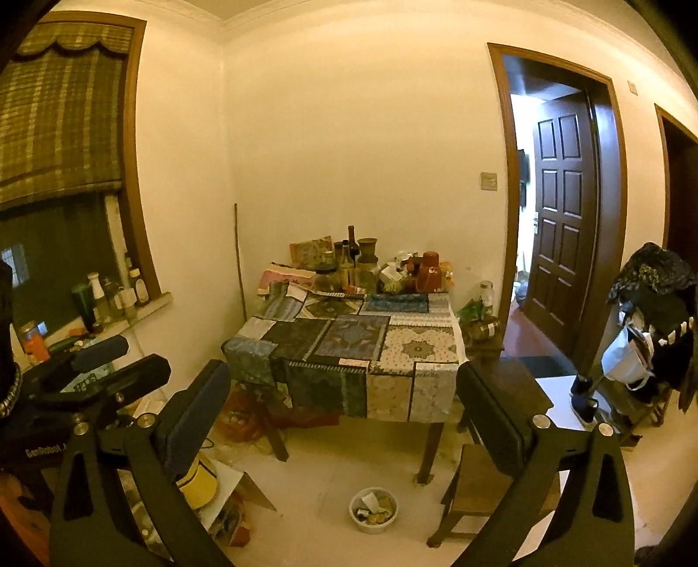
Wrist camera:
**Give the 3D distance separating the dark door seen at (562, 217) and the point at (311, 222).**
180.5 centimeters

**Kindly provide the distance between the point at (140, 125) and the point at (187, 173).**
37.9 centimeters

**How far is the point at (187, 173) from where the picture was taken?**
108.2 centimeters

